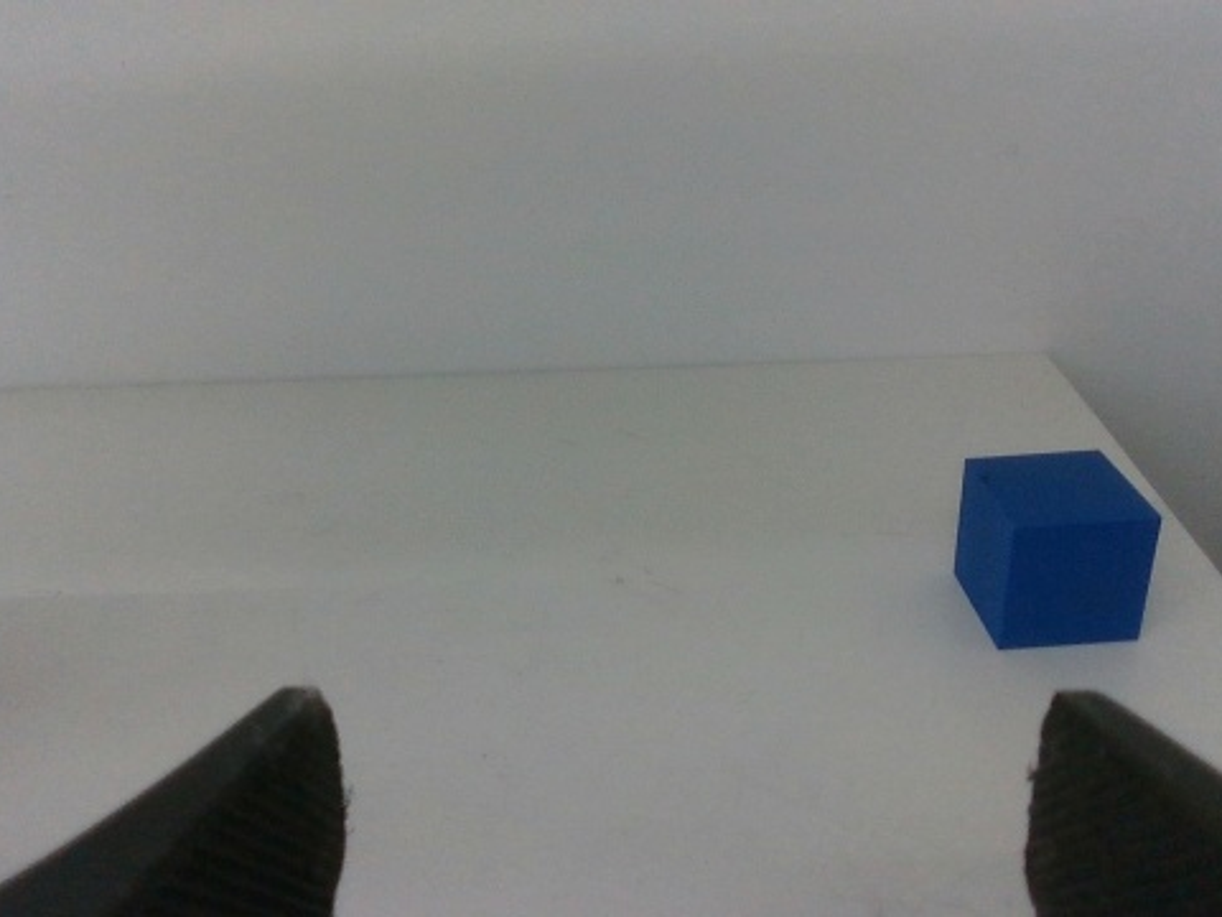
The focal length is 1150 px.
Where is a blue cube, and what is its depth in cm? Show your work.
Location: (1057, 546)
Endpoints: (955, 550), (1154, 550)
Size in the image = 1154 − 955 = 199 px
Real size ≈ 6.9 cm
Distance from the camera = focal length × real size ÷ size in the image = 1150 × 6.9 ÷ 199 = 39.9 cm
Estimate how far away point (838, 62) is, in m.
0.579
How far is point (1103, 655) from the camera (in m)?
0.394
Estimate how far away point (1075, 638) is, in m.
0.397
